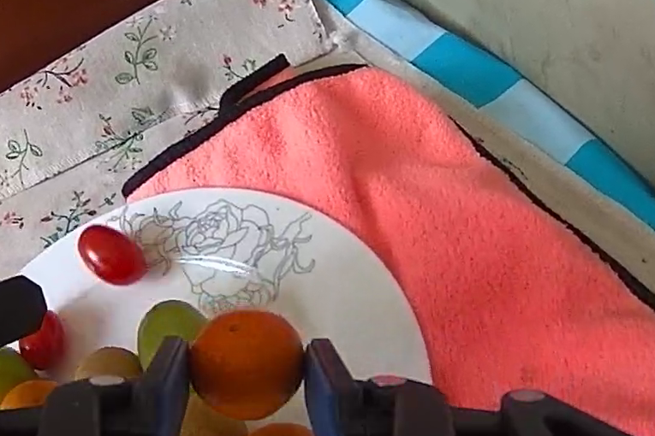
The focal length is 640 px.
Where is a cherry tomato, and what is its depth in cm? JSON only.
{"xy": [111, 255], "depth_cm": 25.4}
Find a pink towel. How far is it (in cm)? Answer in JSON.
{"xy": [515, 305], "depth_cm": 18.6}
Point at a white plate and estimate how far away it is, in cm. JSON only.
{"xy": [220, 247], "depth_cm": 24.9}
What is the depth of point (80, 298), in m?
0.26
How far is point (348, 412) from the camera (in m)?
0.10
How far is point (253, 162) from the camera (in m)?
0.26
